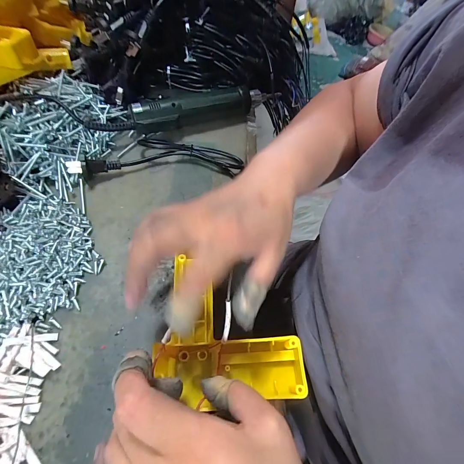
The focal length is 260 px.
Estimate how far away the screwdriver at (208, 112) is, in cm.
40.0
